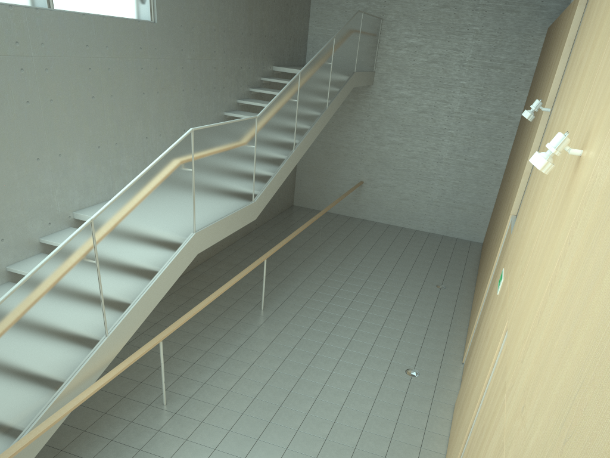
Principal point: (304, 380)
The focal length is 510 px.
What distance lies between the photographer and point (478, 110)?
34.2ft

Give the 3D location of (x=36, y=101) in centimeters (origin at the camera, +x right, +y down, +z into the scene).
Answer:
(-262, -273, 494)

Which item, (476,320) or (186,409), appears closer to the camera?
(186,409)

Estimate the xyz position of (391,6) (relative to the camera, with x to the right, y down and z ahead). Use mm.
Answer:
(1710, -7429, 10053)

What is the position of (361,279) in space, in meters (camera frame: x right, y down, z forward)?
(1.03, -1.81, 9.12)

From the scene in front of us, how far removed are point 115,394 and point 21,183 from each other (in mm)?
2310

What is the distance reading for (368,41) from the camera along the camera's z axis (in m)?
9.70

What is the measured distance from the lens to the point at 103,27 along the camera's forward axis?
5.48 meters

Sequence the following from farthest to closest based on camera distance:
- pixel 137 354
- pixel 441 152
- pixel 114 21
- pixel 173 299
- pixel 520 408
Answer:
1. pixel 441 152
2. pixel 173 299
3. pixel 114 21
4. pixel 137 354
5. pixel 520 408

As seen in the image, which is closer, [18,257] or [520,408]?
[520,408]

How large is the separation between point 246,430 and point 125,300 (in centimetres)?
178

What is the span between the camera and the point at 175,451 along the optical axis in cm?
498

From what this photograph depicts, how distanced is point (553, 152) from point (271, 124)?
4953 millimetres

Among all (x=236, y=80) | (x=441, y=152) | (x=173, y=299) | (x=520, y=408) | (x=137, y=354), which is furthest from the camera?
(x=441, y=152)

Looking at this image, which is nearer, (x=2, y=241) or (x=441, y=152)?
(x=2, y=241)

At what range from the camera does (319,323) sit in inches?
297

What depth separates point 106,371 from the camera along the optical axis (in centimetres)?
598

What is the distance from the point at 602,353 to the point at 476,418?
2617 millimetres

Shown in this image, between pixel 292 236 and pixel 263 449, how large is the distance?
4217mm

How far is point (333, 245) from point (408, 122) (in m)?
3.27

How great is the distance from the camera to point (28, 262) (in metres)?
5.27

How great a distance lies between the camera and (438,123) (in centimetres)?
1080

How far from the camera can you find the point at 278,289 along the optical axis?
842 cm
